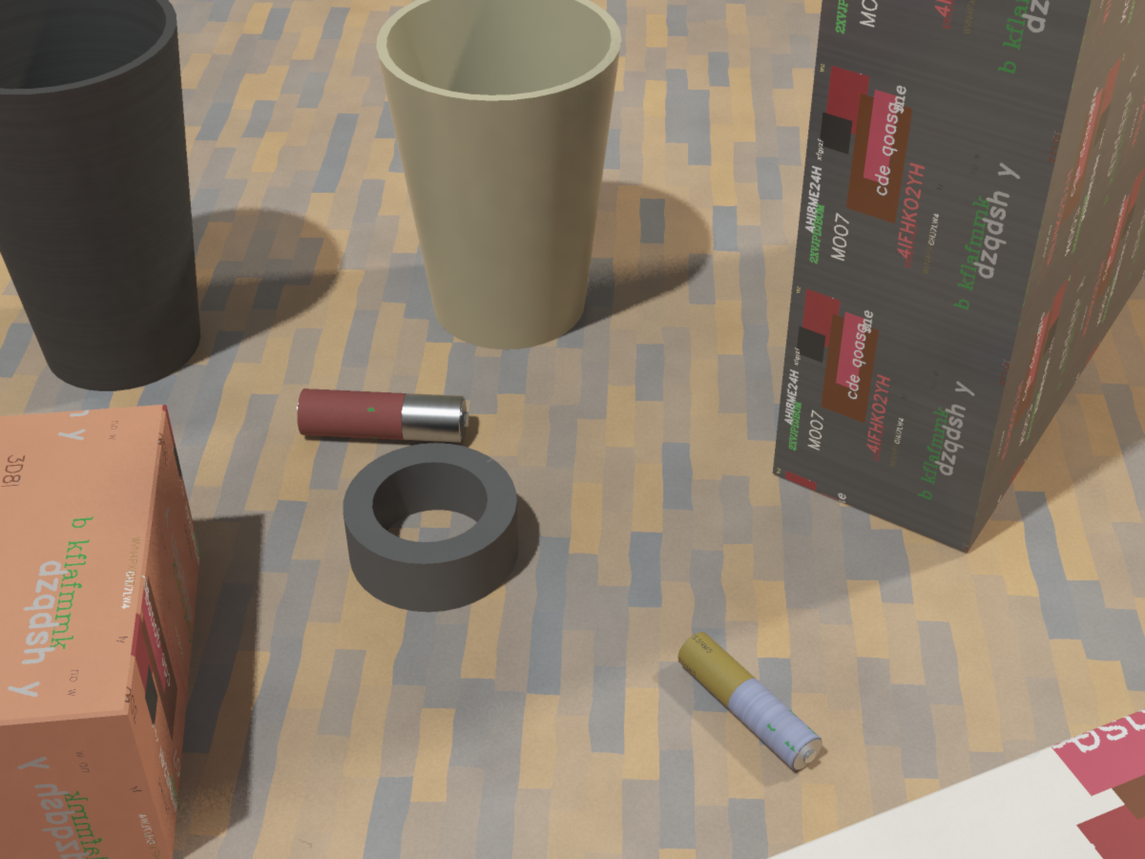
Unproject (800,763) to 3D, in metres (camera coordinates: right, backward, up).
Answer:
(0.056, -0.398, -0.082)

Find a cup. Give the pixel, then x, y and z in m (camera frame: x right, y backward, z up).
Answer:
(503, 156), at (-0.020, -0.469, 0.080)

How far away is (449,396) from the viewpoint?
48.8 cm

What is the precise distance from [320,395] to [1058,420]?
0.23 m

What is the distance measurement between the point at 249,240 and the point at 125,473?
0.632 feet

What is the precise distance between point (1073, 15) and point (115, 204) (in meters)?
0.27

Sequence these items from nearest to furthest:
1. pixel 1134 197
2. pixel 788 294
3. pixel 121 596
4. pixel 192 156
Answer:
pixel 121 596 → pixel 1134 197 → pixel 788 294 → pixel 192 156

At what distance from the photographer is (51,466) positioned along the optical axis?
1.317 ft

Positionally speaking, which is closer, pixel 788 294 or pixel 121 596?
pixel 121 596

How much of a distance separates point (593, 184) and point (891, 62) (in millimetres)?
138

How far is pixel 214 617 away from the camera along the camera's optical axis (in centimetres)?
44.0

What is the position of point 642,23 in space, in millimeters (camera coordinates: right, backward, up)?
(30, -698, 176)

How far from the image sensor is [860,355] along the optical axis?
1.430 ft

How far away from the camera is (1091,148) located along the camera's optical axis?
400 mm

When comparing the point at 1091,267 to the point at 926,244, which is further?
the point at 1091,267

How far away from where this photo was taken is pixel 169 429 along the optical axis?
422 millimetres

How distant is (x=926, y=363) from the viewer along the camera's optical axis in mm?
425

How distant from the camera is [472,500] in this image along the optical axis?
0.46 m
